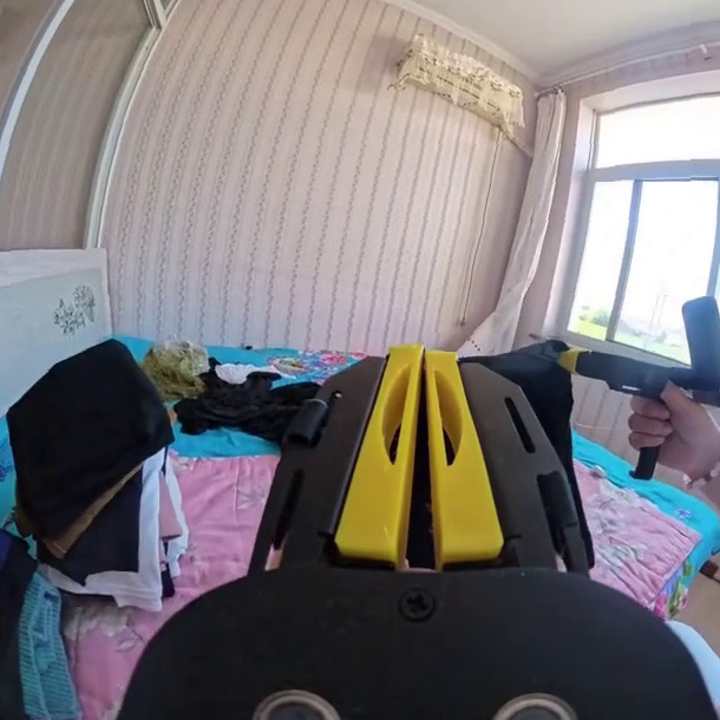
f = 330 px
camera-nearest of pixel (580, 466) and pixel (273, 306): Pixel (580, 466)
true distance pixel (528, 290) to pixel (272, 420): 2.32 m
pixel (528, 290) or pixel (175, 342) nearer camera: Pixel (175, 342)
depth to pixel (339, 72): 1.83 m
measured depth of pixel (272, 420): 1.35 m
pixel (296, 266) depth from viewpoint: 2.25 m
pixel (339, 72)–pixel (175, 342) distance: 2.07 m
